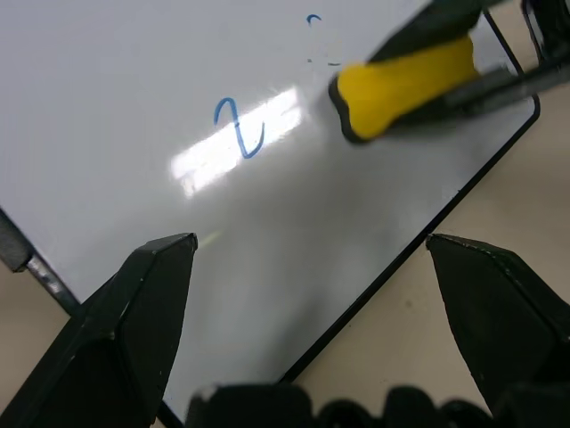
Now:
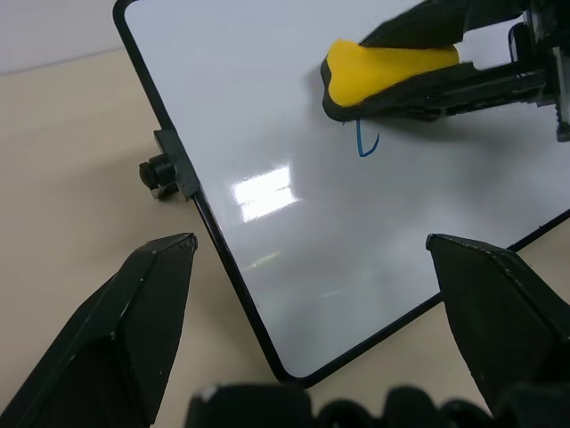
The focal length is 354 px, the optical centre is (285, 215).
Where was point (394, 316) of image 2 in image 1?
[318, 331]
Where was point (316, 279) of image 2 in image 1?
[219, 316]
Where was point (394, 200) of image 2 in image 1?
[297, 198]
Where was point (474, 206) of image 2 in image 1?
[391, 182]
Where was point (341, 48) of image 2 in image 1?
moved
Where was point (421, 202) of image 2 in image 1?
[331, 193]
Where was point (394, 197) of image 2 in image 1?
[298, 194]
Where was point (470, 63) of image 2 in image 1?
moved
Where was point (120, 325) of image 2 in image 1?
on the gripper
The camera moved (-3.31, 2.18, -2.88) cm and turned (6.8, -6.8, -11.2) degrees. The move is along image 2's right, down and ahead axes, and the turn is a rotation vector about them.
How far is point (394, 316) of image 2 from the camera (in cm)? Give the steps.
Match in image 1: (318, 331)
Lens distortion: small
Without the rotation = (318, 331) rotated by (-6.8, 6.8, 11.2) degrees = (334, 390)
Parallax in y = 390 - 316 = 74 px
Pixels from centre = 390 - 215 = 175 px
Depth = (focal length * move down - pixels from centre * move ahead) / parallax = (354 * 2.18 - 175 * (-2.88)) / 74 = (771.72 - (-504)) / 74 = 1275.72 / 74 = 17.2 cm
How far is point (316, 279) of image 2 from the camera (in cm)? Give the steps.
Match in image 1: (219, 316)
Lens distortion: small
Without the rotation = (219, 316) rotated by (-6.8, 6.8, 11.2) degrees = (237, 349)
Parallax in x = 237 - 316 = -79 px
Pixels from centre = 237 - 285 = -48 px
Depth = (focal length * move right - pixels from centre * move ahead) / parallax = (354 * (-3.31) - (-48) * (-2.88)) / (-79) = (-1171.74 - 138.24) / (-79) = -1309.98 / (-79) = 16.6 cm
